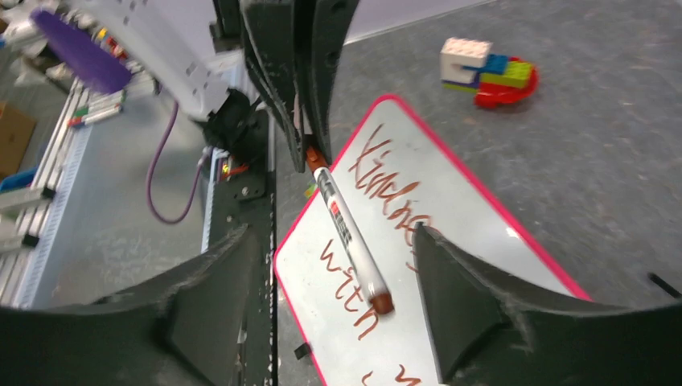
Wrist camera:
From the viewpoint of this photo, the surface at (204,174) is 0.654 meters away.
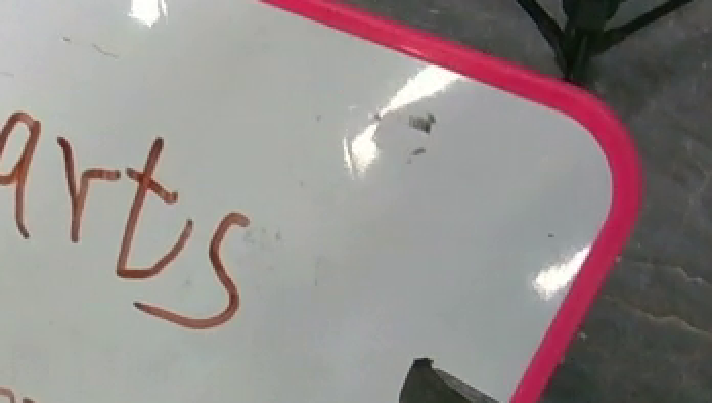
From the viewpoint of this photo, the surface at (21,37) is 0.265 meters away.
